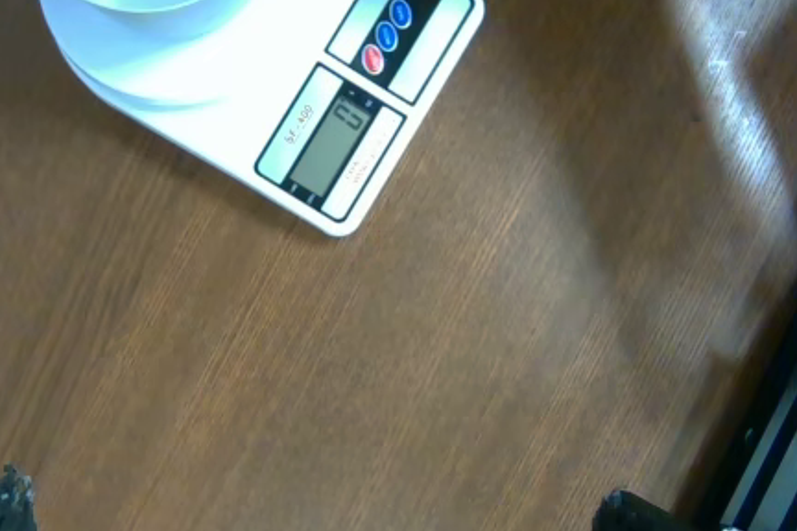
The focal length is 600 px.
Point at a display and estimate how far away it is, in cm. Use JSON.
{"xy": [347, 120], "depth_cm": 31.5}
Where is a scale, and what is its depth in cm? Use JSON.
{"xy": [294, 94], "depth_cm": 31.3}
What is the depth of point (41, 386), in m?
0.33
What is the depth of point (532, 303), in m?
0.32
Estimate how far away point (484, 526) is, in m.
0.32
